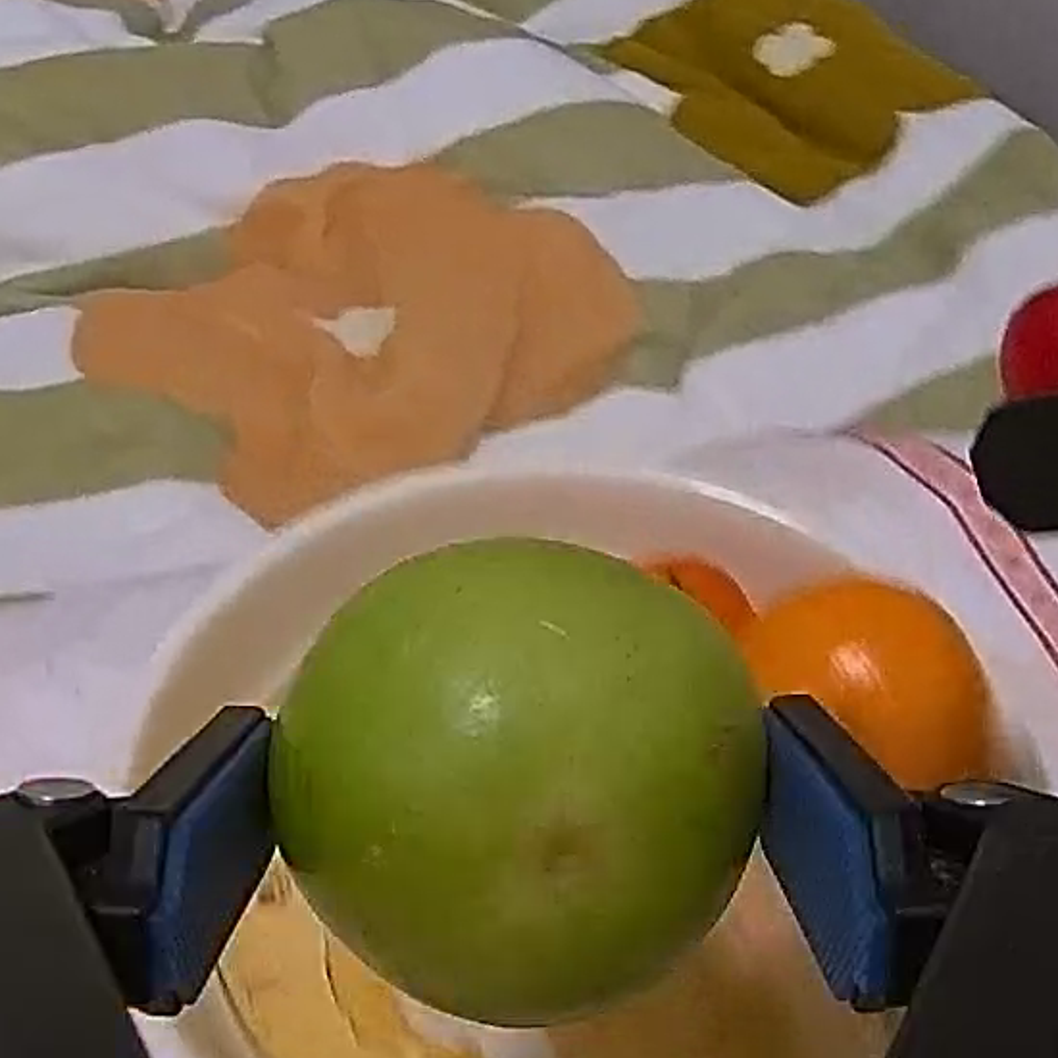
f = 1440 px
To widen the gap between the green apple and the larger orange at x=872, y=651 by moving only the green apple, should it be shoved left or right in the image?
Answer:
Left.
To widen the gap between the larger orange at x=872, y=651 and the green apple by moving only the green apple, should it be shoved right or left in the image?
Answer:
Left.
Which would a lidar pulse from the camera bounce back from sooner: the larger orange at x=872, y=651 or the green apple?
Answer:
The green apple.
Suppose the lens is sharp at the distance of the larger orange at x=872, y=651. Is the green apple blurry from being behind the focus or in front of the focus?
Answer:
In front of the focus.
